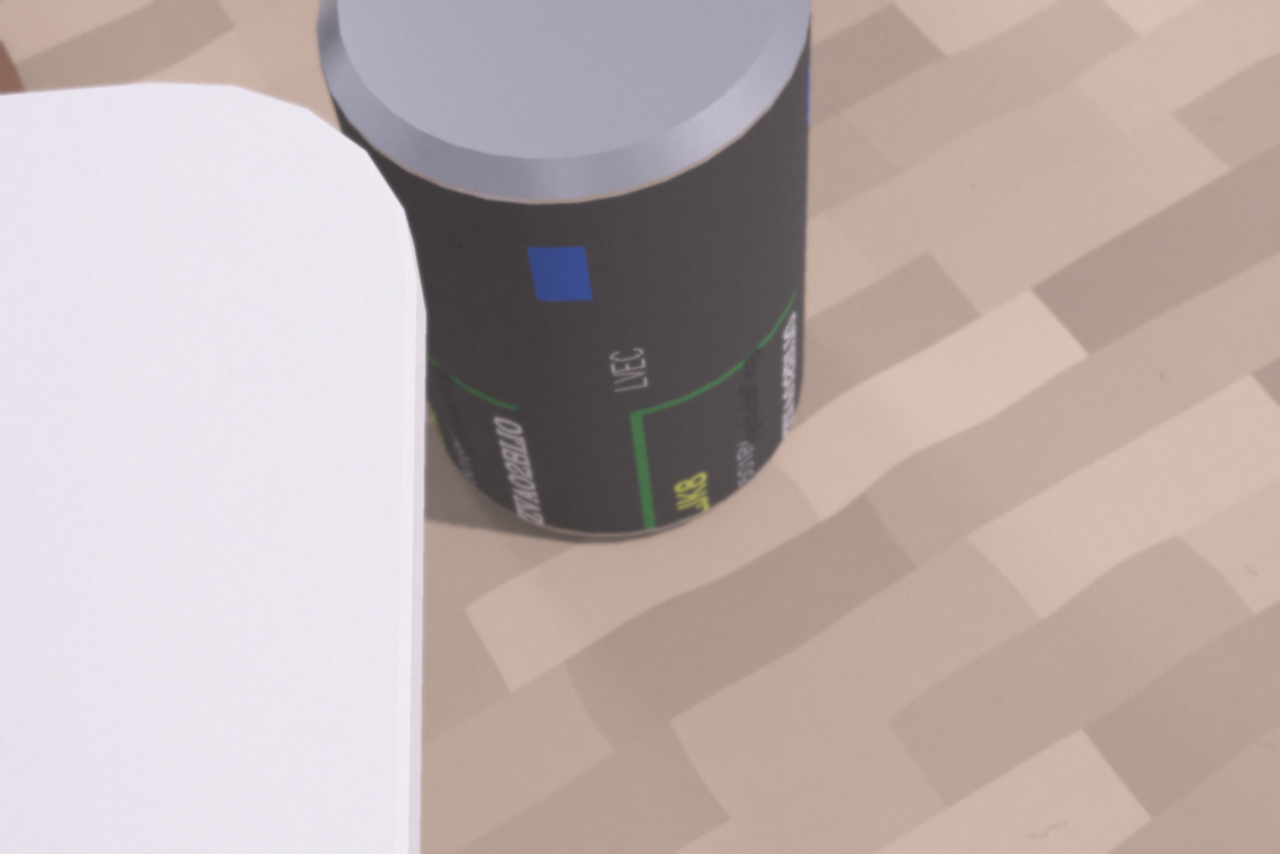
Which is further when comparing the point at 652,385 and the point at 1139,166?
the point at 1139,166

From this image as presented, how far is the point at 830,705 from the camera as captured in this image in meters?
0.328

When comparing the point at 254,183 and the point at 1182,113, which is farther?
the point at 1182,113

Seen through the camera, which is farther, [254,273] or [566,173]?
[566,173]

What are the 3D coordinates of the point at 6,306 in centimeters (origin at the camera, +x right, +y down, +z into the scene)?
(-6.7, -1.3, 19.4)

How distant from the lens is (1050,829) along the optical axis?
314 mm

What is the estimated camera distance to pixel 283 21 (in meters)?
0.421

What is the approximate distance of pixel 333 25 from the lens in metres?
0.271

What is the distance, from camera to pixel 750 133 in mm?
262

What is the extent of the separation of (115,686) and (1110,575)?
215 millimetres

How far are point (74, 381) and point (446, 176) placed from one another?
0.271ft

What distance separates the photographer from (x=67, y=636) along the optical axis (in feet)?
0.569

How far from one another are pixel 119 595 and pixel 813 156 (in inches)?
9.61

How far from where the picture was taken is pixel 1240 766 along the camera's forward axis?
318 mm

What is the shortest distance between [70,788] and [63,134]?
0.254ft

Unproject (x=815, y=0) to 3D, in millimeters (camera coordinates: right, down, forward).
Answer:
(39, -96, 414)

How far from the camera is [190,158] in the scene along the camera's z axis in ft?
0.664

